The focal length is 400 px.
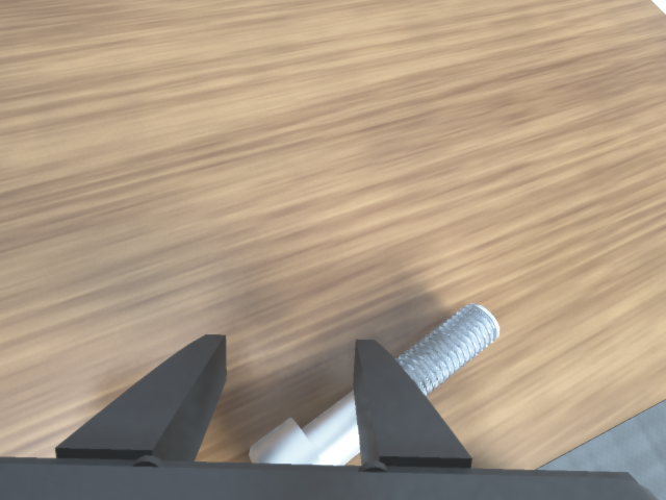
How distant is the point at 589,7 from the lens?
0.270 m

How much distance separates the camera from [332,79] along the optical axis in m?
0.202

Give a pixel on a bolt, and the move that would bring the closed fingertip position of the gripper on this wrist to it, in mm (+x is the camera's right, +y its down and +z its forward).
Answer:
(340,420), offset (15, 19, 2)

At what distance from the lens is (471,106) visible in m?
0.211

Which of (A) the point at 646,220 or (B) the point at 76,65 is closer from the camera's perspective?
(B) the point at 76,65

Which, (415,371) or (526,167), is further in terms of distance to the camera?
(526,167)

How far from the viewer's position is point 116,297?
14.1cm

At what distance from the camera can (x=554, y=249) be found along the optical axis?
0.599 ft

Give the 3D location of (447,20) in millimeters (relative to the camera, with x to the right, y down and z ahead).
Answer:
(68, -136, 238)

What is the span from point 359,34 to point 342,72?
3.1 cm

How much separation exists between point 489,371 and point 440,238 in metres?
0.057

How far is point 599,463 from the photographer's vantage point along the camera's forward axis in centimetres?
14.6

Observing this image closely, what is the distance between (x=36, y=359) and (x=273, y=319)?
76mm

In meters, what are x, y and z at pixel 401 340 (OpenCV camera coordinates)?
(0.026, 0.034, 0.153)

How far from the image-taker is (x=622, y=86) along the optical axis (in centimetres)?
24.1

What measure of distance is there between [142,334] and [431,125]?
0.524ft

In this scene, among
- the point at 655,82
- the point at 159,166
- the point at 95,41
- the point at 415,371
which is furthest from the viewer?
the point at 655,82

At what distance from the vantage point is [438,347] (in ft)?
0.439
